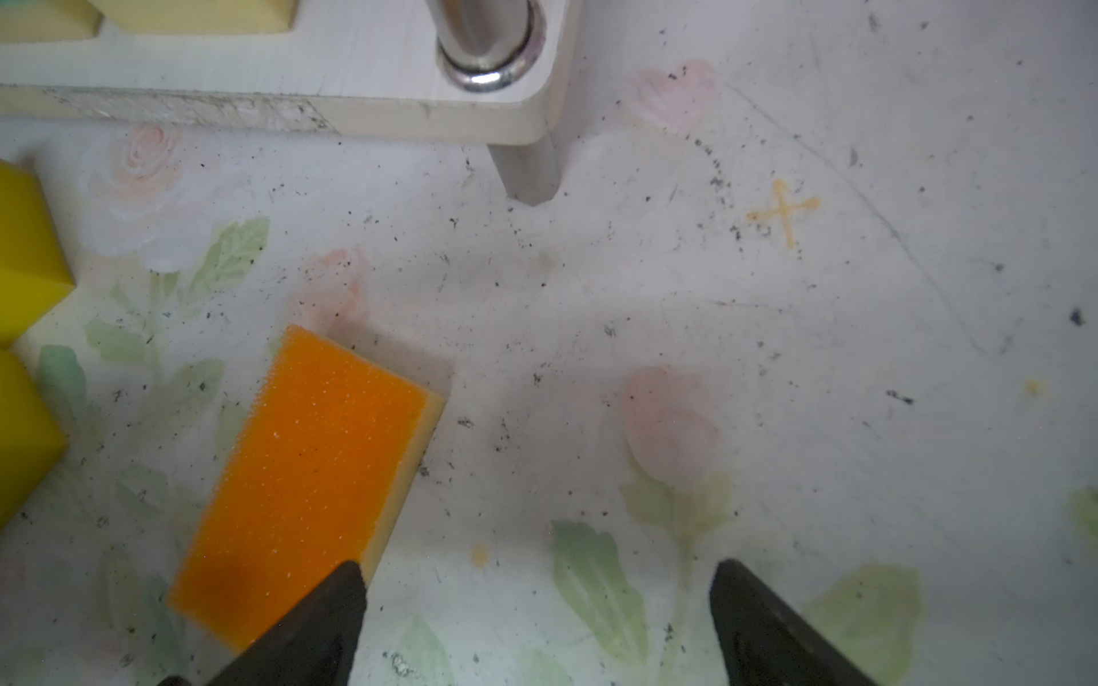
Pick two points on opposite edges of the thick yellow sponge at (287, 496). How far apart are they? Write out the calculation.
Real size ~ 7.3 cm
Endpoints: (225, 469), (386, 540)
Size in the image = sqrt((386 - 225)**2 + (540 - 469)**2) = 176 px
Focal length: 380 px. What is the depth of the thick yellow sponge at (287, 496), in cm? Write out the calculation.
Depth = focal length * real size / size in the image = 380 * 7.3 / 176 = 15.8 cm
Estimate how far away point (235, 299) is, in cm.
19.2
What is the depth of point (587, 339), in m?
0.157
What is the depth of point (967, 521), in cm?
12.6
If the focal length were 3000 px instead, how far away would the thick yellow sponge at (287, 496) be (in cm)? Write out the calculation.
Depth = focal length * real size / size in the image = 3000 * 7.3 / 176 = 124.4 cm
